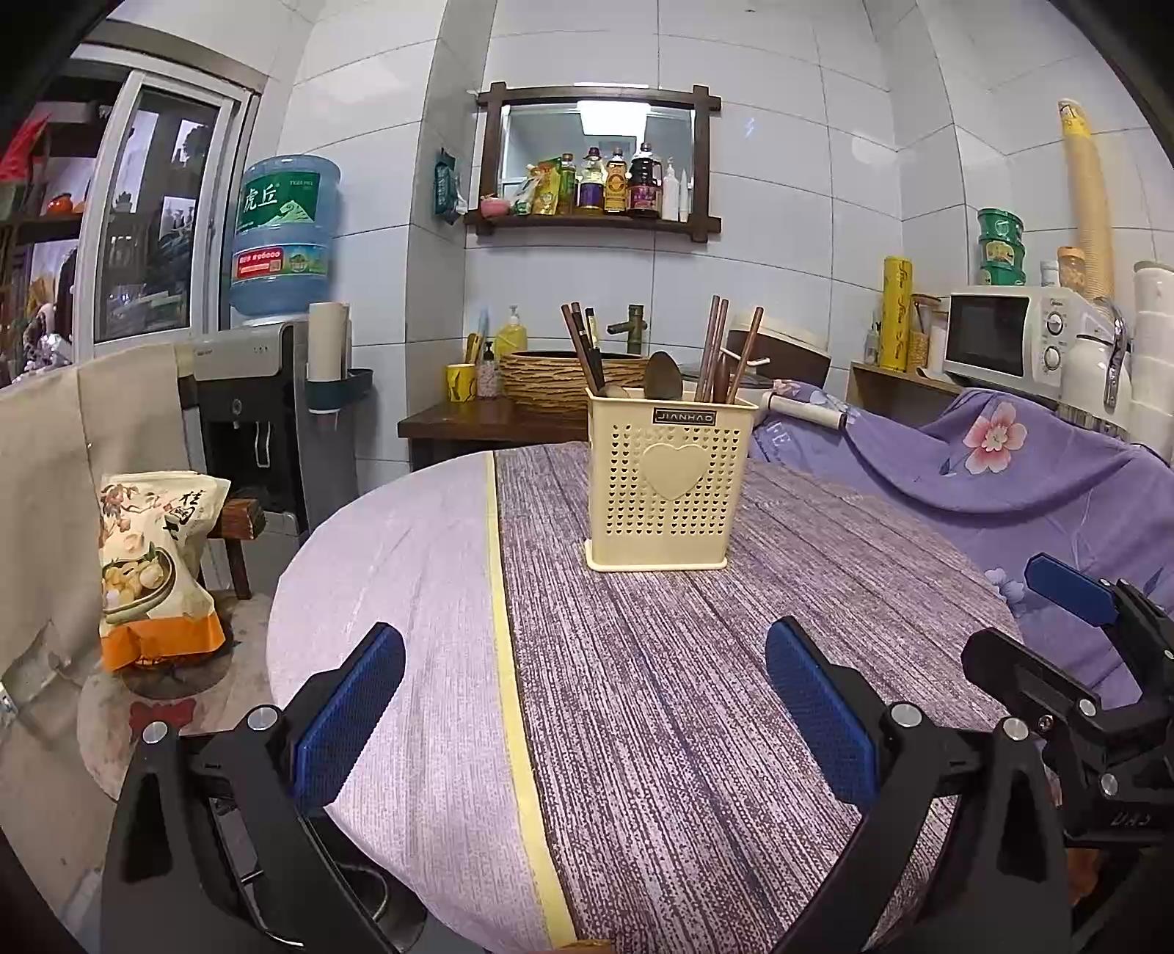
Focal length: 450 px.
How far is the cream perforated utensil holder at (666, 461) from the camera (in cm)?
39.4
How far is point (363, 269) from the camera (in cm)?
91.3
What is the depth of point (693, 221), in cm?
112.4
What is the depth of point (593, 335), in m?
0.39
